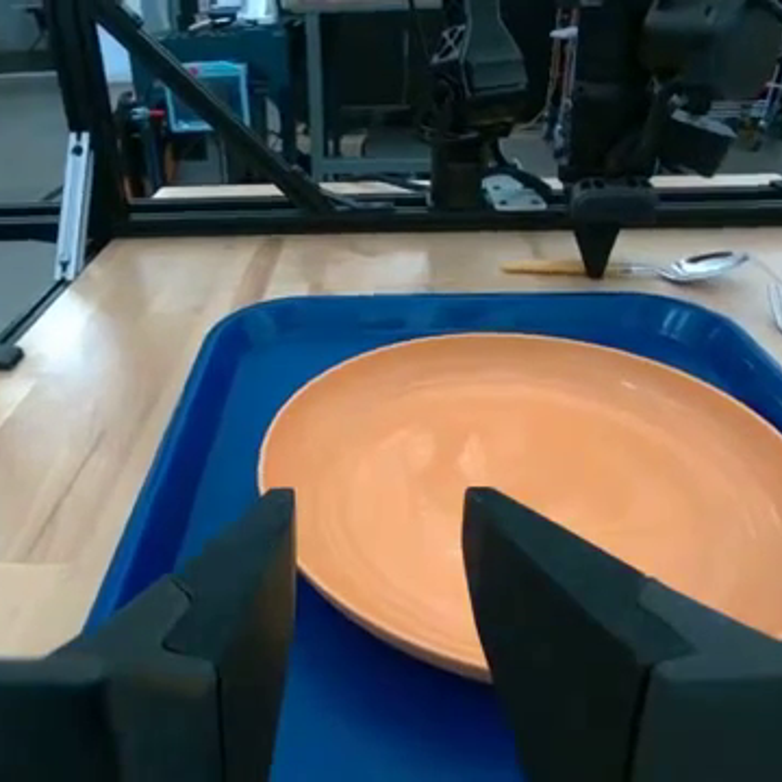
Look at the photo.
the plate near (550, 420) offset from the gripper tips along pointing direction (centimeters) ... 24.9
gripper lateral delta to the plate near (550, 420) (centimeters; positive means right) ... 11.6
